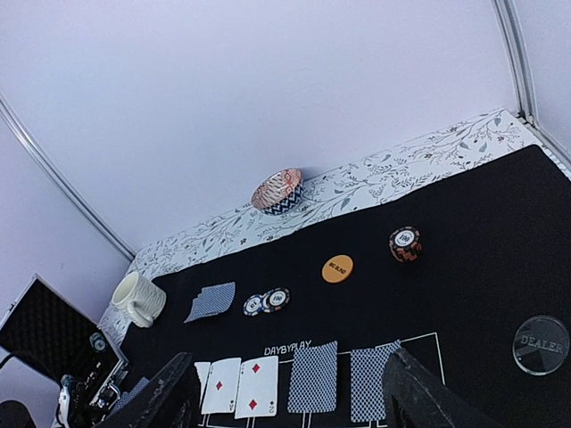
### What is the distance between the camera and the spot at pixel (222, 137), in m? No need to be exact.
0.64 metres

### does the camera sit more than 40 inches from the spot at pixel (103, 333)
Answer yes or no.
no

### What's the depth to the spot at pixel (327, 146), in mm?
620 millimetres

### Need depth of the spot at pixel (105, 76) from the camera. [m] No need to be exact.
0.57 metres

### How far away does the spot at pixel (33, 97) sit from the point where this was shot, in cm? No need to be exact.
61 centimetres

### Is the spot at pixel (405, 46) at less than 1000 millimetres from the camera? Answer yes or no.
yes

